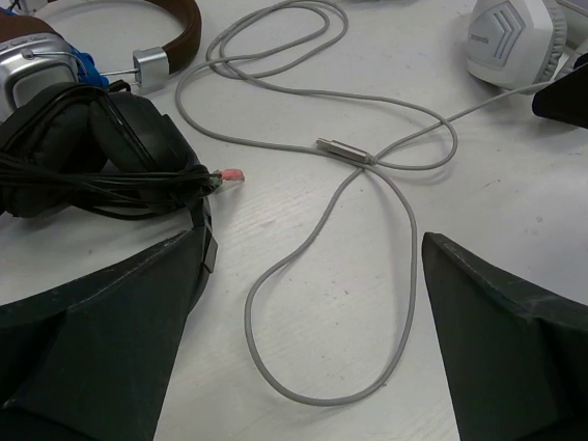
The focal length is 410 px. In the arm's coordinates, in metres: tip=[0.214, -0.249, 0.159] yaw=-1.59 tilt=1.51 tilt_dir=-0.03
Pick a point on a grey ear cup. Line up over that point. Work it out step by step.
Grey ear cup: at (558, 20)
Going straight down, the gripper lands at: (276, 348)
Gap right in the picture ≈ 0.223 m
Gap up in the picture ≈ 0.263 m
Picture right, in the arm's axes = (cos(yaw), sin(yaw)) = (cos(-1.59), sin(-1.59)) = (-0.019, -1.000)
Picture up, in the arm's axes = (-sin(yaw), cos(yaw)) = (1.000, -0.019)
Move = gap right · picture right + gap up · picture up = 0.223 · (-0.019, -1.000) + 0.263 · (1.000, -0.019) = (0.259, -0.228) m
Goal = tip + move = (0.214, -0.249) + (0.259, -0.228) = (0.473, -0.477) m
Length of the move = √(0.259² + (-0.228)²) = 0.345 m
Already lined up (within 0.02 m)? 0.345 ≥ 0.02, so no
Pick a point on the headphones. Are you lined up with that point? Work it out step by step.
Headphones: at (522, 28)
Going straight down, the gripper lands at: (276, 348)
Gap right in the picture ≈ 0.193 m
Gap up in the picture ≈ 0.260 m
Picture right, in the arm's axes = (cos(yaw), sin(yaw)) = (cos(-1.59), sin(-1.59)) = (-0.019, -1.000)
Picture up, in the arm's axes = (-sin(yaw), cos(yaw)) = (1.000, -0.019)
Move = gap right · picture right + gap up · picture up = 0.193 · (-0.019, -1.000) + 0.260 · (1.000, -0.019) = (0.256, -0.198) m
Goal = tip + move = (0.214, -0.249) + (0.256, -0.198) = (0.470, -0.447) m
Length of the move = √(0.256² + (-0.198)²) = 0.324 m
Lined up (within 0.02 m)? 0.324 ≥ 0.02, so no
